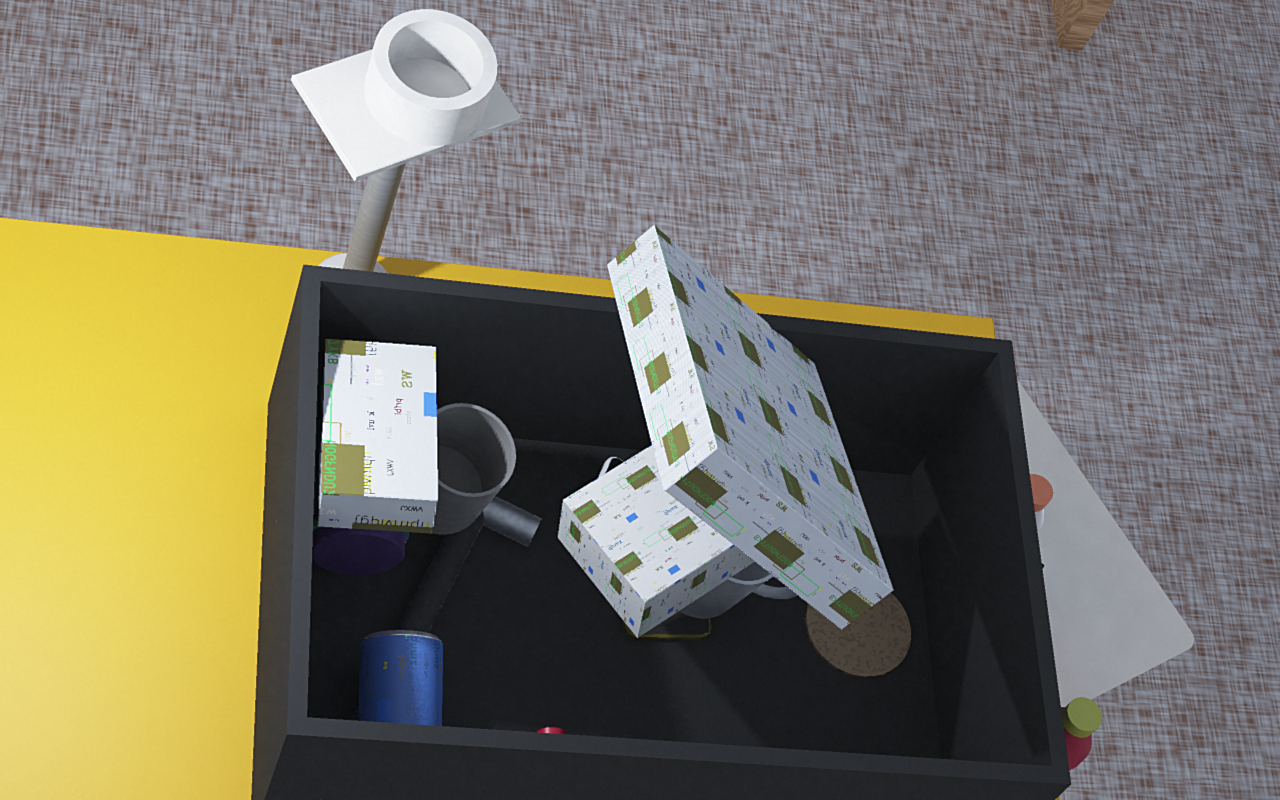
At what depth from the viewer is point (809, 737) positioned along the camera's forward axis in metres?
2.138

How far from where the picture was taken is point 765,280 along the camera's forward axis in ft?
10.939

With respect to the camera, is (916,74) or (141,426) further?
(916,74)

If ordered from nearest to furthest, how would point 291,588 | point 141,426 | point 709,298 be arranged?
1. point 291,588
2. point 709,298
3. point 141,426

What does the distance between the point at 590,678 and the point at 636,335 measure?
34.1 centimetres

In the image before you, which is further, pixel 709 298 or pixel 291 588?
pixel 709 298

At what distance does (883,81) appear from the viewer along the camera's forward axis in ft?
11.694

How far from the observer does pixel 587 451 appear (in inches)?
87.64

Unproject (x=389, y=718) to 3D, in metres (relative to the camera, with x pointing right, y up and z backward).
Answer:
(-0.196, -0.249, -1.970)

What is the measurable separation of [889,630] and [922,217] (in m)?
1.340

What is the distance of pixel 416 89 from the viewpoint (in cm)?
201.8

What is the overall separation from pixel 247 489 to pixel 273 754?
1.085 feet

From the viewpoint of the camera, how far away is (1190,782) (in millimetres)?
3109

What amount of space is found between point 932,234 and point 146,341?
1526 mm

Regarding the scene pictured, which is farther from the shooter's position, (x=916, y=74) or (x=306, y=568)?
(x=916, y=74)

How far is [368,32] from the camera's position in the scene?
337.6cm

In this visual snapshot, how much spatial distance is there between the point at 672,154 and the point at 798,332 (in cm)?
135.3

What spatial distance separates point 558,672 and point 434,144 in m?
0.456

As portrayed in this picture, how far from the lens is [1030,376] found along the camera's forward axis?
11.040ft

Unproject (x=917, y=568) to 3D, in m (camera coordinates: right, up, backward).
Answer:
(0.248, -0.151, -2.251)

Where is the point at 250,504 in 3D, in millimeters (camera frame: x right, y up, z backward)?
(-328, -88, -2120)

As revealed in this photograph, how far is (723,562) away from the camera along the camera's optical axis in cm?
199.7

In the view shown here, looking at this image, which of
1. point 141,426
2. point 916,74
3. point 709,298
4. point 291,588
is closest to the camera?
point 291,588
